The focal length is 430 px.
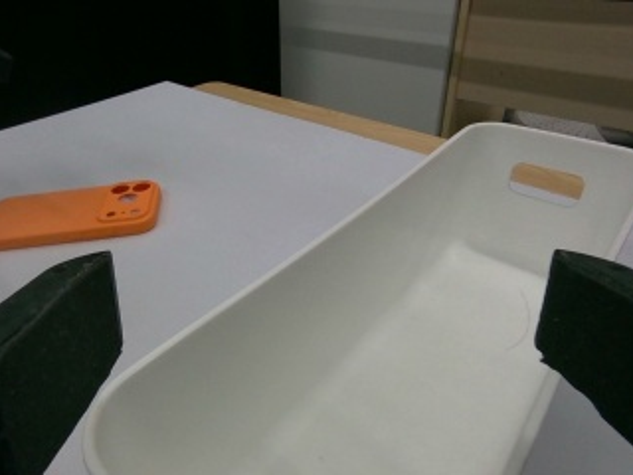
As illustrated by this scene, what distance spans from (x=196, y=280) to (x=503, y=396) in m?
0.201

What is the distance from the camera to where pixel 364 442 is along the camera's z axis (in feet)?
0.659

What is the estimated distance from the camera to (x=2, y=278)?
0.303 meters

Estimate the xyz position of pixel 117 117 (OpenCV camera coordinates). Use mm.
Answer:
(-276, -166, 578)

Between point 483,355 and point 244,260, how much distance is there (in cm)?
17.0

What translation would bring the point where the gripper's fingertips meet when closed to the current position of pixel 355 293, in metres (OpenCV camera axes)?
(0.018, 0.023, 0.111)

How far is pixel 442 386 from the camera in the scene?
0.742 feet

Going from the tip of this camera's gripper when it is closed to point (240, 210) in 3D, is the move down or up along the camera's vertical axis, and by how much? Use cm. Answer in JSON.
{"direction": "up", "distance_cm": 3.0}

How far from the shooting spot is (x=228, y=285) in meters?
0.295

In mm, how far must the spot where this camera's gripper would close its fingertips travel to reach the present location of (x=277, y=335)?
77

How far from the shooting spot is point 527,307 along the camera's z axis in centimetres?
27.2

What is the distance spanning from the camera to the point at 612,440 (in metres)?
0.205

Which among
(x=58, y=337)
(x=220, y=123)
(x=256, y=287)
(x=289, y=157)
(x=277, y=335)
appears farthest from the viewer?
(x=220, y=123)

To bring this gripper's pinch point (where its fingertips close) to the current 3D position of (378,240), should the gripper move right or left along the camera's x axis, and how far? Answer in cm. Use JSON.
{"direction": "right", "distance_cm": 3.0}

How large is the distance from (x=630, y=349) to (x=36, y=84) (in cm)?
128.1

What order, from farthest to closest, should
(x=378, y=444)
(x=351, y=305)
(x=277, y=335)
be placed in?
(x=351, y=305), (x=378, y=444), (x=277, y=335)

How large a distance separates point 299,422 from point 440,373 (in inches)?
3.15

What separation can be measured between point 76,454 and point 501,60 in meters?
1.484

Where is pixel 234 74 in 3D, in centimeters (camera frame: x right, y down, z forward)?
(-30.0, -59.4, 154.5)

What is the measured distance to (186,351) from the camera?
139 millimetres

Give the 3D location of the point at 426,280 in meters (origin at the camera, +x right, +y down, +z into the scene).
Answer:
(0.072, 0.028, 0.290)

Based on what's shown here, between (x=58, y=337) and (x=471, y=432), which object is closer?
(x=58, y=337)

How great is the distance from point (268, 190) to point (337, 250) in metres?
0.223

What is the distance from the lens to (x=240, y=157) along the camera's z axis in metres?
0.463

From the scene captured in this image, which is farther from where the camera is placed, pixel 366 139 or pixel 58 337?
pixel 366 139

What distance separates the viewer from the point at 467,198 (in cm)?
29.8

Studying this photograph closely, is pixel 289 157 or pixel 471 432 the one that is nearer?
pixel 471 432
